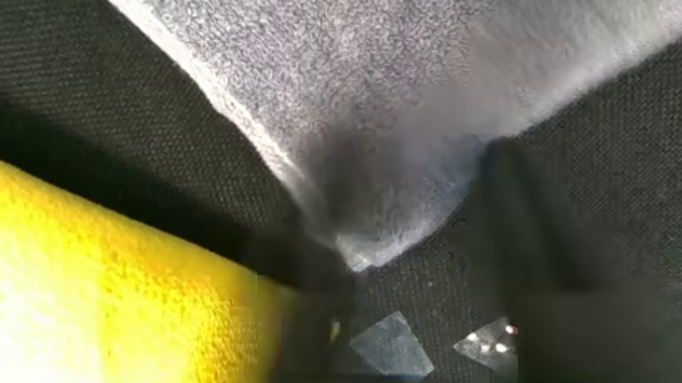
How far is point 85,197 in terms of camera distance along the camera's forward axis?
0.471ft

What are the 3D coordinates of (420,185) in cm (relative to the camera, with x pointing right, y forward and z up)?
(2.1, 12.7, 0.2)

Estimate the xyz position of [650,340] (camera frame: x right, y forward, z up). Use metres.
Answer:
(0.103, 0.156, -0.050)

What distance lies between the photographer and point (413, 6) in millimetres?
112

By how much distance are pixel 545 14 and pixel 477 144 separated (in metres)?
0.035

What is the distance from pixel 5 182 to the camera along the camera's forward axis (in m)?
0.119

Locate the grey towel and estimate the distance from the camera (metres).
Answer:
(435, 45), 0.115 metres

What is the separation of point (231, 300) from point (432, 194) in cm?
6.0

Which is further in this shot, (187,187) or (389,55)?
(187,187)

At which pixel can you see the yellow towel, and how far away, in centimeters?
(65,296), 11.4 centimeters

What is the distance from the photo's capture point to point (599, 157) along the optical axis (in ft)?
0.427

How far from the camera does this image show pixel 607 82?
12.1cm

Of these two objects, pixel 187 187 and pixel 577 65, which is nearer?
pixel 577 65

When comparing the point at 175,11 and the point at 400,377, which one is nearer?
the point at 175,11

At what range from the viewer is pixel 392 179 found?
0.414 feet

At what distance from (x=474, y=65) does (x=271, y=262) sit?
0.269 ft

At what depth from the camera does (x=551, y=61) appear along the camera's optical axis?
112 mm

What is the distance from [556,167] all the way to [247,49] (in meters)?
0.090

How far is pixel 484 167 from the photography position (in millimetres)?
124
